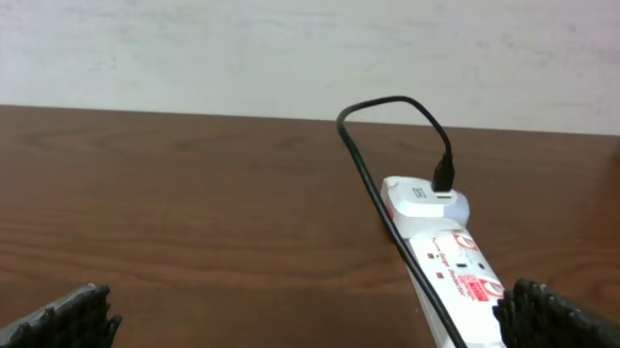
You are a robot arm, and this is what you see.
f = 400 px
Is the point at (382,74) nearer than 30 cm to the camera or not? nope
